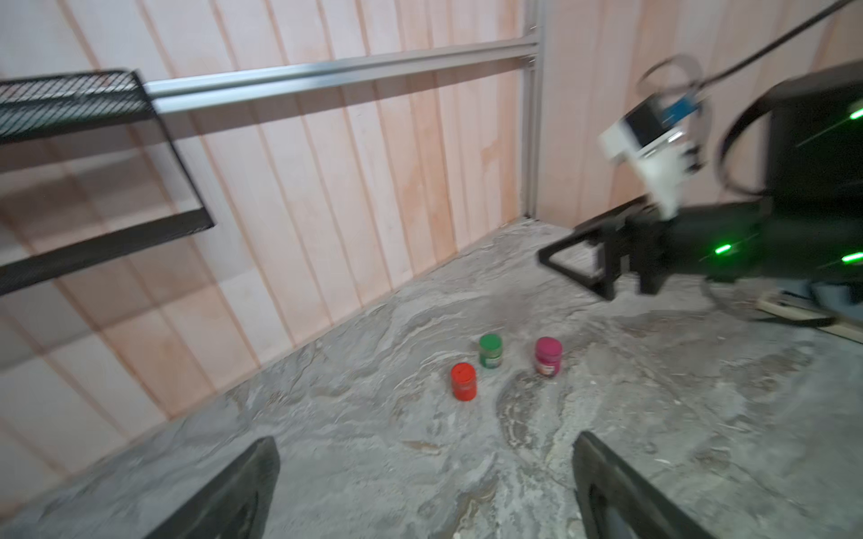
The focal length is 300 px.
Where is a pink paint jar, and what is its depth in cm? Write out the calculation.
Position in the image: (549, 349)
Edges: (548, 337), (548, 376)
Apparent size = 376 - 337 = 39 px
Actual size ≈ 4.8 cm
Distance from the camera = focal length * actual size / apparent size = 300 * 4.8 / 39 = 36.9 cm
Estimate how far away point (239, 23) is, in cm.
38.5
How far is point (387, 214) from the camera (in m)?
0.594
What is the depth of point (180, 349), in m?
0.438
